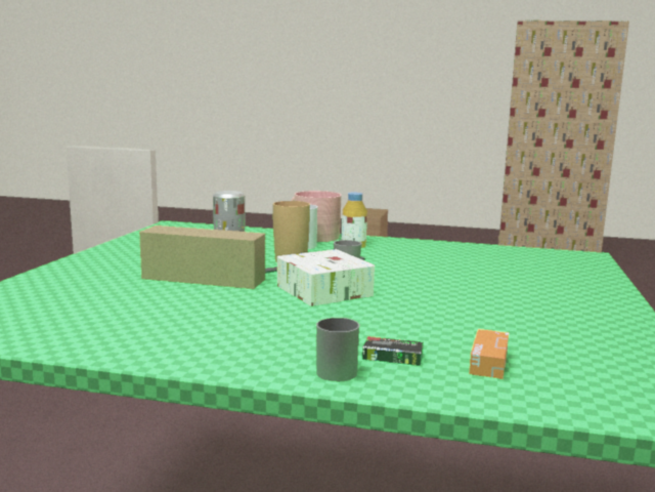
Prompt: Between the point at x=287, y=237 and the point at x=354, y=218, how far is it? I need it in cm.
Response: 19 cm.

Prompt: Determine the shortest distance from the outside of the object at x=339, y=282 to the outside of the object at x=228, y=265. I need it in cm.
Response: 3 cm.

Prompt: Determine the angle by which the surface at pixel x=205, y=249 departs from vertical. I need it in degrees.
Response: 0 degrees.

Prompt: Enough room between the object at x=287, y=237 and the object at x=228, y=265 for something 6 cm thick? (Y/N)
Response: Y.

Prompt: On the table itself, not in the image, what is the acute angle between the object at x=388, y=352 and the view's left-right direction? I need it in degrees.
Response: 13 degrees.

